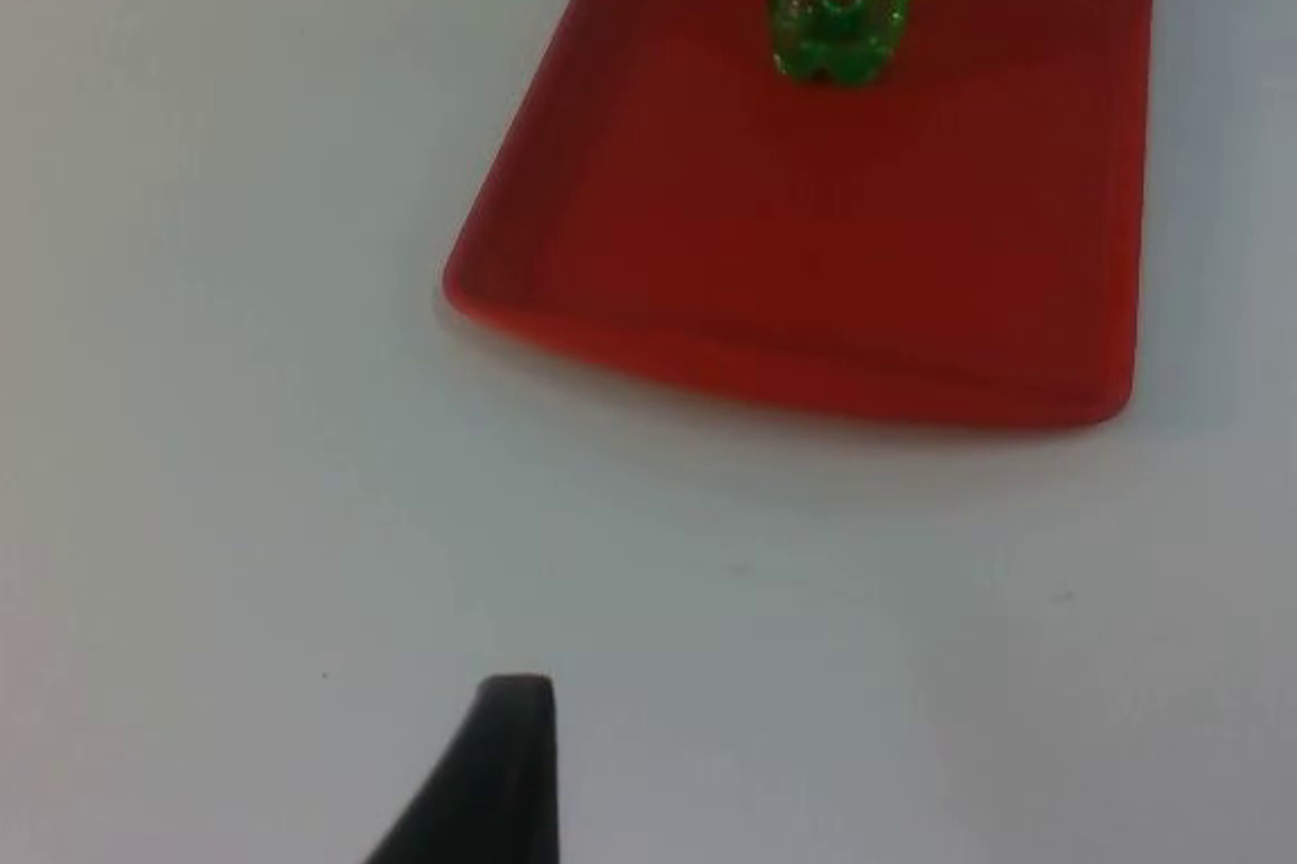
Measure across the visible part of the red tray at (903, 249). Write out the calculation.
Actual size ≈ 25.6 cm
Edge pixels: (528, 95), (1145, 139)
Size in the image = √((1145 - 528)² + (139 - 95)²) = 619 px
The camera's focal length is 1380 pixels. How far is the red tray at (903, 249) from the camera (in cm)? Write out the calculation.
Depth = focal length · actual size / size in the image = 1380 · 25.6 / 619 = 57.1 cm
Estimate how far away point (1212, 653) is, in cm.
43.2
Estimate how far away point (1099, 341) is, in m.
0.506
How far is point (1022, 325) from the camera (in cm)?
51.7
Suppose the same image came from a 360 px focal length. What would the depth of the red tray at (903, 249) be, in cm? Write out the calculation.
Depth = focal length · actual size / size in the image = 360 · 25.6 / 619 = 14.9 cm
